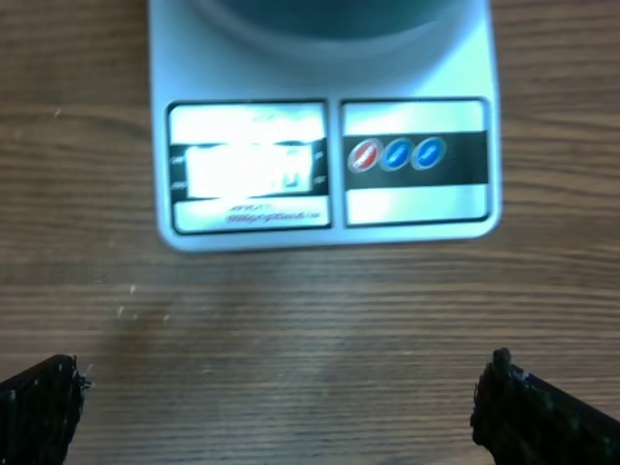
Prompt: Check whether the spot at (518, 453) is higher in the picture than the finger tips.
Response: No.

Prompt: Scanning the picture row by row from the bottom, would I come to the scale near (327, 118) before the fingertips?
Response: No.

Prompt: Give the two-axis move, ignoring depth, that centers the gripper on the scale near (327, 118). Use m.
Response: Adjust 0.018 m right and 0.037 m up.

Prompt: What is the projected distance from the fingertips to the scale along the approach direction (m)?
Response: The scale: 0.113 m.

